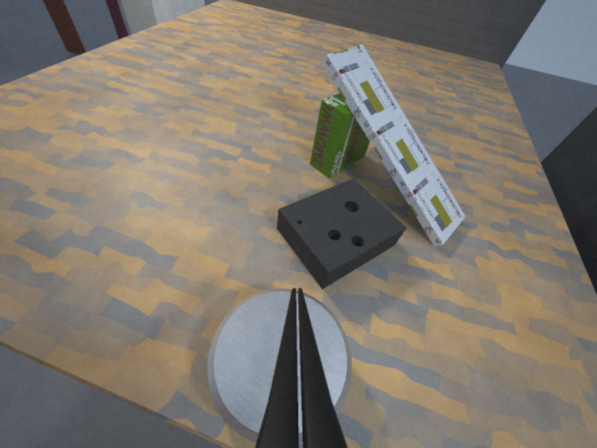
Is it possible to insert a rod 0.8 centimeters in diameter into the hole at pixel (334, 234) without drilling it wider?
Yes.
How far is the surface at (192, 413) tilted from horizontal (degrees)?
0
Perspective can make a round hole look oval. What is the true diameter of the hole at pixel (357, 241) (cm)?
1.1
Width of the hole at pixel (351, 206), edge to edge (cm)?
1.4
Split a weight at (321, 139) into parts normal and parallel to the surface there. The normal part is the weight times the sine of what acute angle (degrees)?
0
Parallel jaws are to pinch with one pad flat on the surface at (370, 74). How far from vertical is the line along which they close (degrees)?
31
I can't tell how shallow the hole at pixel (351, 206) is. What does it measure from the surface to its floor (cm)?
0.9
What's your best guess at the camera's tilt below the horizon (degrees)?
50
